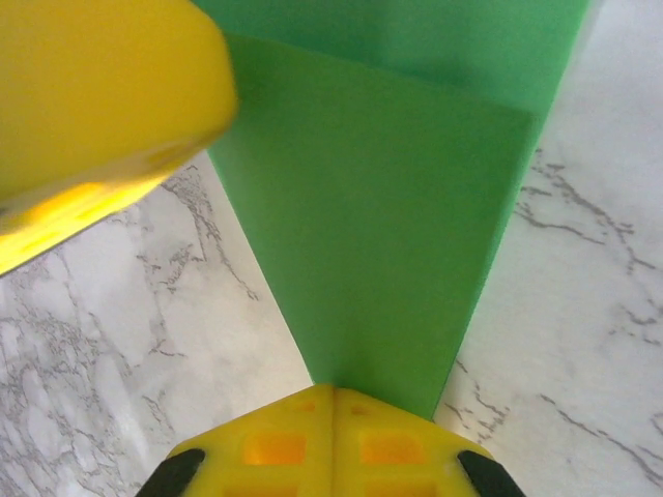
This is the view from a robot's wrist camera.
<question>How far off is pixel (197, 385) from whoever took this picture?</question>
<answer>The camera is 12.2 cm from pixel (197, 385).</answer>
<question>Along the viewing direction, how far away is pixel (433, 71)?</question>
<answer>That's 7.1 cm.</answer>
<question>Camera-to-pixel (188, 301) range?</question>
<answer>12.1 cm from the camera.</answer>
<question>Quick one: pixel (134, 299) nearer the lens than pixel (630, 319)?</question>
<answer>no</answer>
